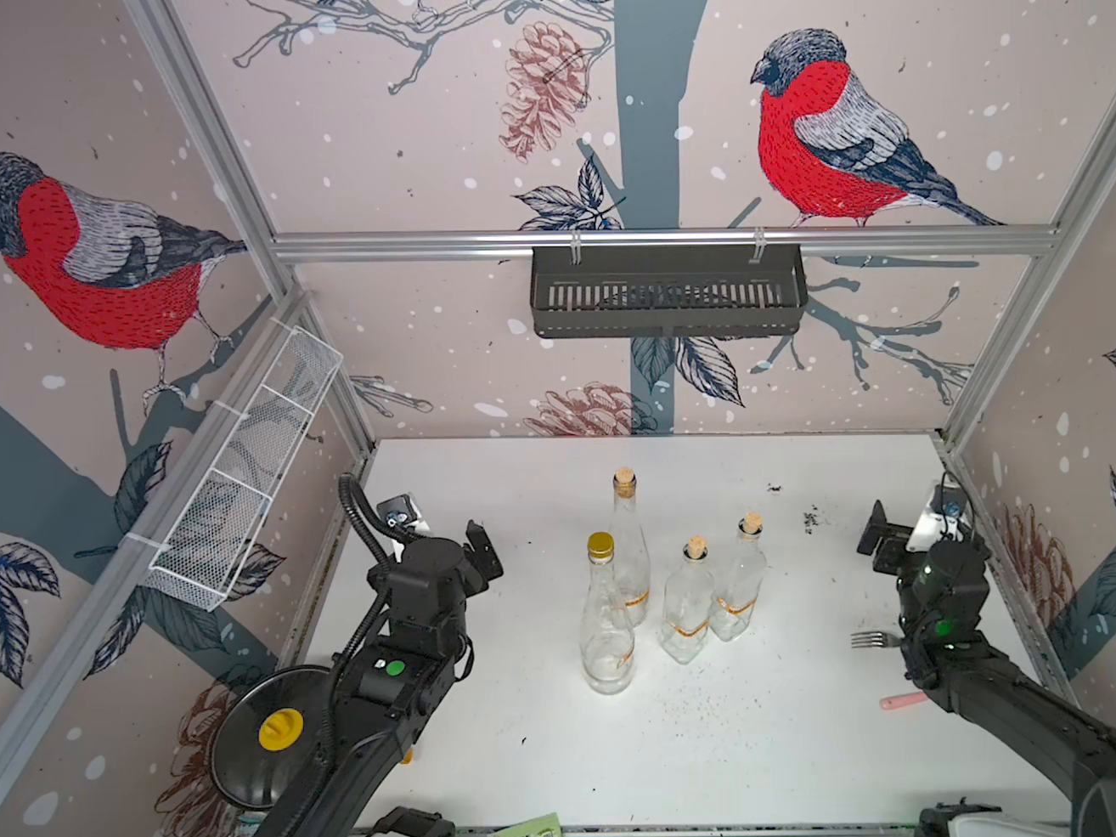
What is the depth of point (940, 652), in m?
0.665
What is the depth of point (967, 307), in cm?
105.3
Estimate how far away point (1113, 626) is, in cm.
84.9
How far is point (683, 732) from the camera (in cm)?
86.4
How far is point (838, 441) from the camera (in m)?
1.244
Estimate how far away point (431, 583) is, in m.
0.557
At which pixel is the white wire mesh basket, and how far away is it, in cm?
(195, 567), 72.8 cm
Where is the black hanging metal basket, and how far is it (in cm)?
(577, 291), 95.2 cm
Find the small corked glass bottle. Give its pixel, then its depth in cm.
(684, 629), 85.0 cm
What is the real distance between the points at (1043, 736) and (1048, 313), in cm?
77.6
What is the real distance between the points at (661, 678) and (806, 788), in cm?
24.2
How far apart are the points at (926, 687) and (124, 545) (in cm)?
85.7
